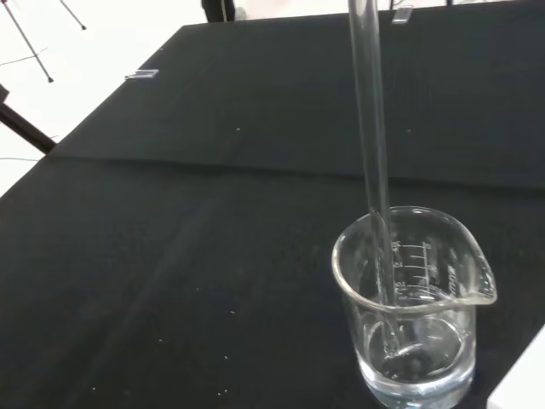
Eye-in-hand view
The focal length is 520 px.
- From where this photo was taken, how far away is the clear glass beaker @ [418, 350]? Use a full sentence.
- The depth of the clear glass beaker @ [418, 350] is 26.9 centimeters.
